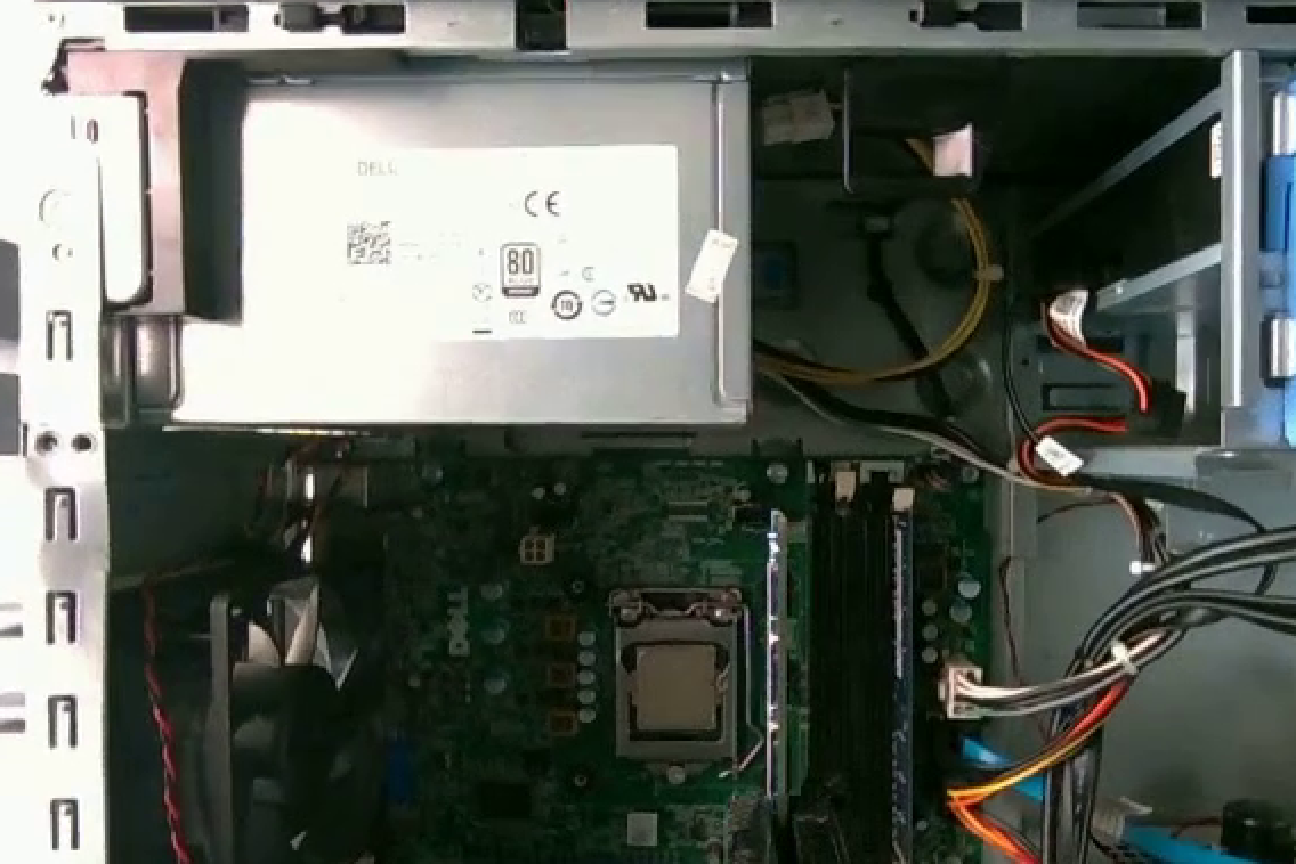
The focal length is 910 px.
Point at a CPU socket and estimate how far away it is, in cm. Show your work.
Pixel: (678, 637)
Edge pixels: (677, 589), (677, 760)
Size in pixels = 760 - 589 = 171 px
Physical size ≈ 6.5 cm
Distance from the camera = focal length · physical size / size in pixels = 910 · 6.5 / 171 = 34.6 cm
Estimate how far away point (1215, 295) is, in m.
0.232
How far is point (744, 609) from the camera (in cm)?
34.3
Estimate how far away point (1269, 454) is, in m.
0.202
